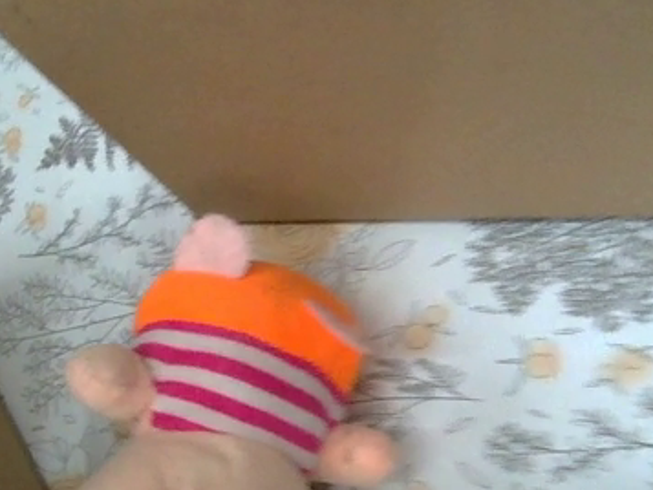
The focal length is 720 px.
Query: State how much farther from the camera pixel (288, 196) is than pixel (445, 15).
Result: approx. 114 millimetres
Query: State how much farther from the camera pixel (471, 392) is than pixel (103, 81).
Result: approx. 52 millimetres
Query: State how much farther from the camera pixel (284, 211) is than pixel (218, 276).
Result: approx. 55 millimetres
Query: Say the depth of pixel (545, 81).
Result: approx. 201 millimetres
